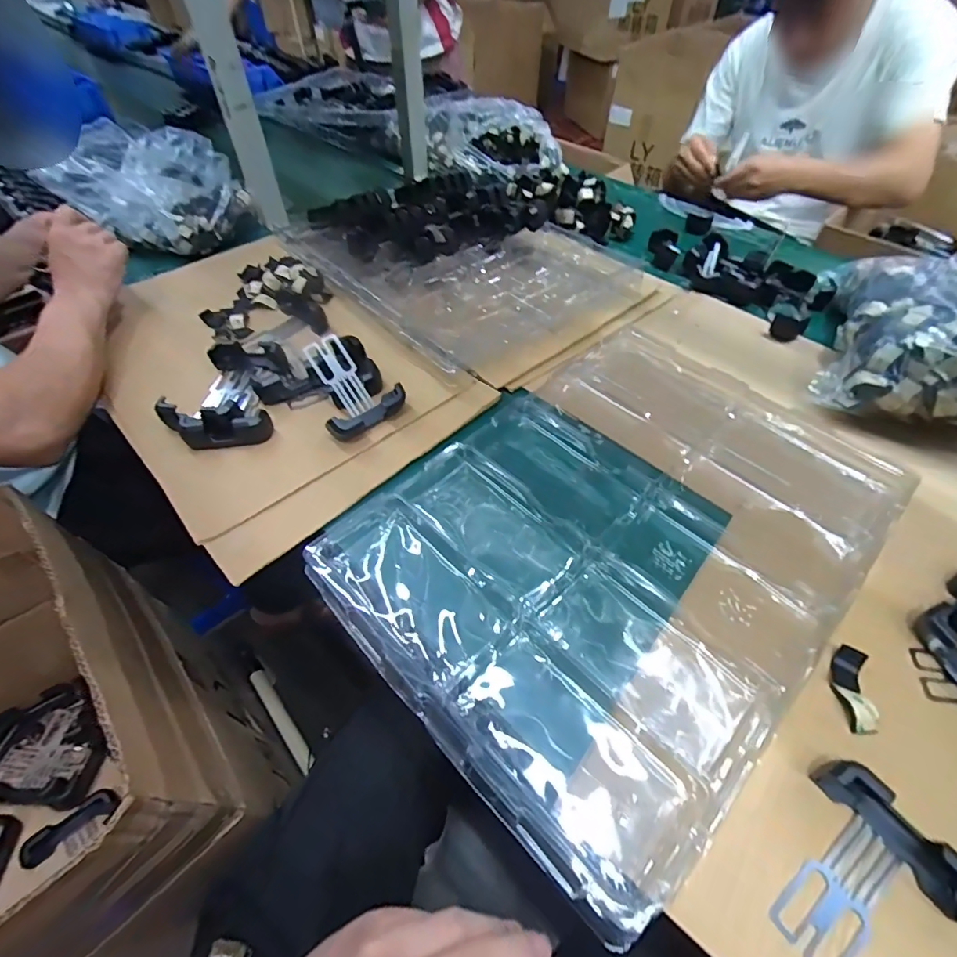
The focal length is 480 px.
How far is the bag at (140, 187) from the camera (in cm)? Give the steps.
Edge pixels: (81, 133), (232, 236)
True span ~ 31.3 cm
Span in pixels = sqrt((232 - 81)**2 + (236 - 133)**2) = 183 px
Depth = focal length * true span / span in pixels = 480 * 31.3 / 183 = 82.1 cm
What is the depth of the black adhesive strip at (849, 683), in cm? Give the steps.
Edge pixels: (842, 643), (860, 735)
True span ~ 7.6 cm
Span in pixels = sqrt((860 - 842)**2 + (735 - 643)**2) = 94 px
Depth = focal length * true span / span in pixels = 480 * 7.6 / 94 = 38.8 cm
